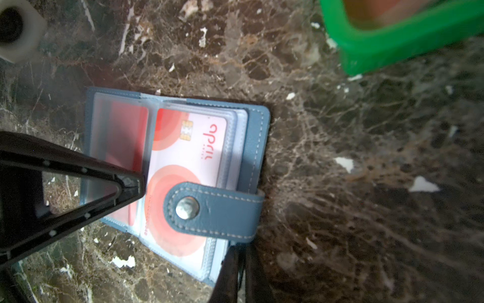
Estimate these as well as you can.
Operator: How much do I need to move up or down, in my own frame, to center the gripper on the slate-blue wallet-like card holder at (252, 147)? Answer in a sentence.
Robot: The gripper-frame vertical offset from the gripper line to the slate-blue wallet-like card holder at (252, 147) comes out to 2.0 inches up.
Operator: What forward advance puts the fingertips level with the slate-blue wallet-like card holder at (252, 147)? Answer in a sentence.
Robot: The forward distance from the fingertips along the gripper's pointing direction to the slate-blue wallet-like card holder at (252, 147) is 0.9 inches.
